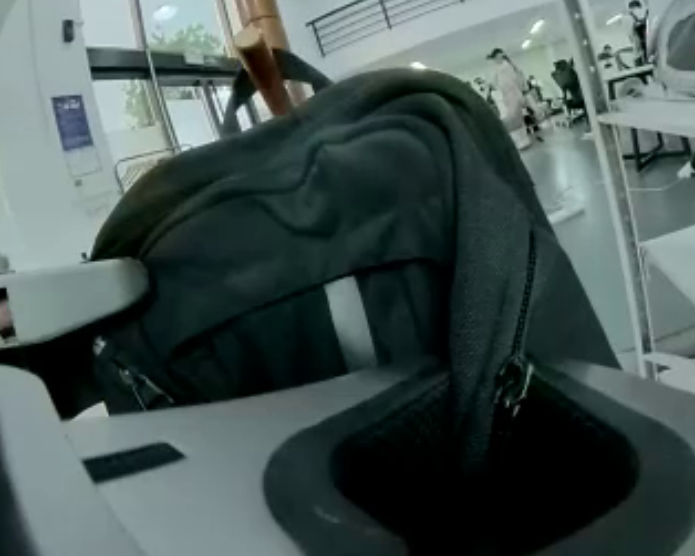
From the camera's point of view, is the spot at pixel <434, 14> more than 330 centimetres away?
yes
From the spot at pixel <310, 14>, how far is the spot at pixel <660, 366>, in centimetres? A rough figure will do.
~635 centimetres
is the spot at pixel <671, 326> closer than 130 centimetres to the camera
yes
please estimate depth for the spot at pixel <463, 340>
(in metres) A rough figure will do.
~0.09 metres
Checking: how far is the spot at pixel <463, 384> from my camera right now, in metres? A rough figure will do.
~0.09 metres
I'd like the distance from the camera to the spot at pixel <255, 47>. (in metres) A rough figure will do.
~0.16 metres
